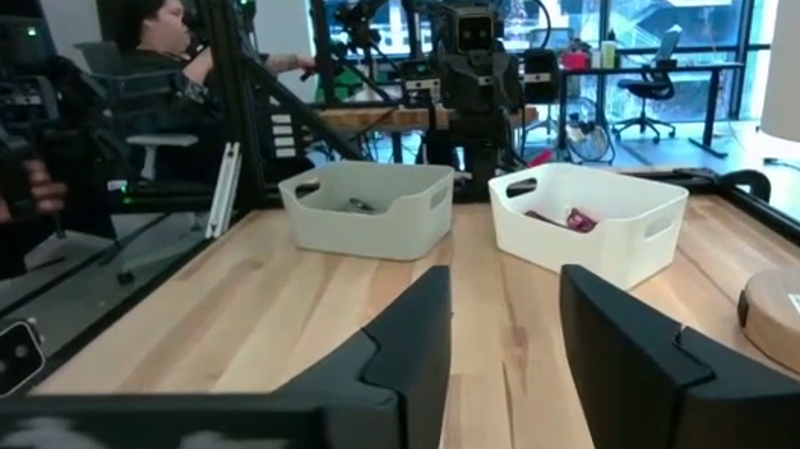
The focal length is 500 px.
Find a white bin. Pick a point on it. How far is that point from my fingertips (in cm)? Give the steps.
Where the fingertips would meet: at (517, 292), depth: about 10.9 cm
White bin: at (601, 251), depth: about 46.9 cm
Ahead = object depth - fingertip depth = 46.9 - 10.9 = 36.0 cm
Right of the fingertips: about 11.5 cm
Down from the fingertips: about 2.2 cm
Total distance = sqrt(ahead^2 + right^2 + down^2) = sqrt(36.0^2 + 11.5^2 + 2.2^2) = 37.9 cm
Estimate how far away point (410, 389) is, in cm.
6.2
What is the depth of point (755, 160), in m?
3.855
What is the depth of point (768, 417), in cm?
4.8
